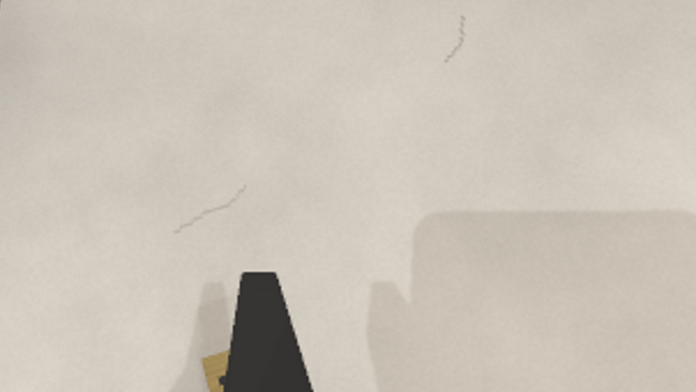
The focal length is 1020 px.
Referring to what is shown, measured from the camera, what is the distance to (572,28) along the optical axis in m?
0.244

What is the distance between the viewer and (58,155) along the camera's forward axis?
0.240 metres

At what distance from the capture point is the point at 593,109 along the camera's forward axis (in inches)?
9.27

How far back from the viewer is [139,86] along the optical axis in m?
0.245

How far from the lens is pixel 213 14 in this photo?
251 millimetres

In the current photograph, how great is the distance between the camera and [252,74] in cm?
24.4

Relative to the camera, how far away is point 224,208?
23.2 centimetres
